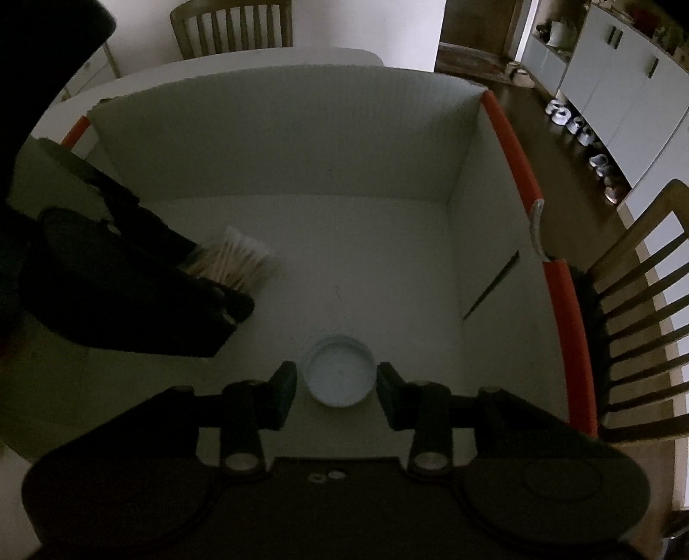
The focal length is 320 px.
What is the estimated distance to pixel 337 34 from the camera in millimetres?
857

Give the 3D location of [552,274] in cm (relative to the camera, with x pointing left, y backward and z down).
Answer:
(-7.9, -9.9, -0.7)

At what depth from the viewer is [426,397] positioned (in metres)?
0.091

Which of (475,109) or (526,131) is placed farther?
(526,131)

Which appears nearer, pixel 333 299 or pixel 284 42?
pixel 333 299

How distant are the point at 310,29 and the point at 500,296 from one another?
45.91 inches

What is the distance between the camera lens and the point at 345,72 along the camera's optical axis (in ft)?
0.491

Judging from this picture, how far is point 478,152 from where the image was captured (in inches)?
6.59

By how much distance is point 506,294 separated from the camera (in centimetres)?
13.7

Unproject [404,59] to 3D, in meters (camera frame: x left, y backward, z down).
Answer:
(-0.248, -0.949, -0.878)

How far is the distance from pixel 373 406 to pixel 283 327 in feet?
0.240

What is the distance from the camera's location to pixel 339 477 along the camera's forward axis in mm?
52

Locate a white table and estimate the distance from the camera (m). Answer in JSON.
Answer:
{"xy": [241, 58], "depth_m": 0.374}

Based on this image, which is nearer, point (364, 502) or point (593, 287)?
point (364, 502)

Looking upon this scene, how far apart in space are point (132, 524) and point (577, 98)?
2458mm

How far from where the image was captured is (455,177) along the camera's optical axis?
21.2 cm

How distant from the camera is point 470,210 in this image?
0.187m

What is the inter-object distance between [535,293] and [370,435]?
11.2 centimetres
